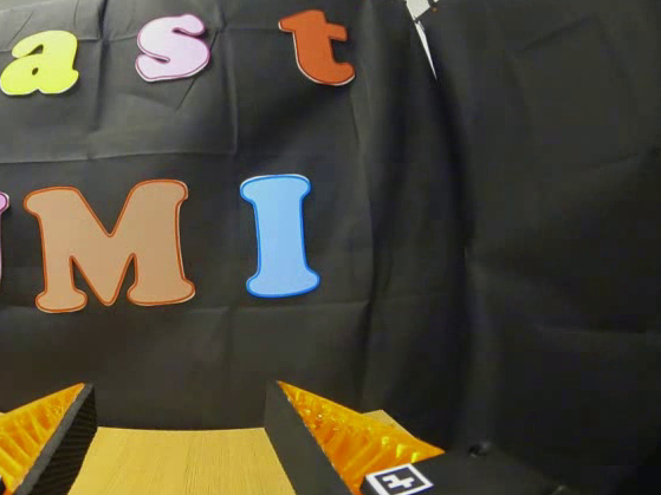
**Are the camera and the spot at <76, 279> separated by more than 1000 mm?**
no

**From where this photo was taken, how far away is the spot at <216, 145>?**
853 mm

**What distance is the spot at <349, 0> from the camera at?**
1102 mm

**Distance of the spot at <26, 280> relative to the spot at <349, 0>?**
1372 mm

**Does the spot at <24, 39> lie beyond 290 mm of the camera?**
yes

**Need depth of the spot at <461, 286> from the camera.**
1018 mm

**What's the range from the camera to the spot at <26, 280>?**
658 mm

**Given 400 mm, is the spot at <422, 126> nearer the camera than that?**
no

